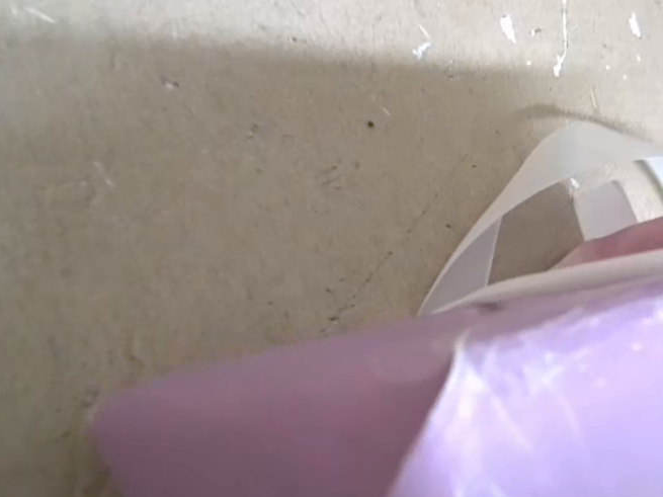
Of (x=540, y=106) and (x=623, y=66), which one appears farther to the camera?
(x=623, y=66)

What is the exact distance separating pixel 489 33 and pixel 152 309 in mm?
119

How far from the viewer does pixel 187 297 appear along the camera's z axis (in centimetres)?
13.5

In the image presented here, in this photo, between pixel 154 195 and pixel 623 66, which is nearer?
pixel 154 195

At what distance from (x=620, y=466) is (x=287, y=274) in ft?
0.283

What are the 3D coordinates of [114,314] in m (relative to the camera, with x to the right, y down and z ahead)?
(-0.035, 0.010, 0.128)

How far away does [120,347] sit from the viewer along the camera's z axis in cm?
12.8

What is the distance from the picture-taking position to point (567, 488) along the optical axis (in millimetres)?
67

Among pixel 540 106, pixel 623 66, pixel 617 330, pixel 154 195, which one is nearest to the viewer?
pixel 617 330

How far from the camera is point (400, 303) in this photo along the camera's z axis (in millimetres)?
156

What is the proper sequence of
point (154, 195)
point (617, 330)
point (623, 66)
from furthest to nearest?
point (623, 66) > point (154, 195) > point (617, 330)

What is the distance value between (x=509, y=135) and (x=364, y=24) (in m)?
0.050

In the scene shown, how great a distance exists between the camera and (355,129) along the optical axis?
0.161 m

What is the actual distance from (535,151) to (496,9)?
41mm

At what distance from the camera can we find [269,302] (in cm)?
14.2

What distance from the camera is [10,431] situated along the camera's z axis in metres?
0.118

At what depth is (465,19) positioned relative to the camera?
18.8 centimetres

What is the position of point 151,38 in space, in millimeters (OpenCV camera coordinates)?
(-33, -38, 142)

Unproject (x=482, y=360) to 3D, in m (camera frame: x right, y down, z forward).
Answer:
(0.015, 0.010, 0.065)

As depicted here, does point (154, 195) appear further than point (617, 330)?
Yes

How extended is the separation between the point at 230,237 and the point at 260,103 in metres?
0.029

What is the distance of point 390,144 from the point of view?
0.542ft
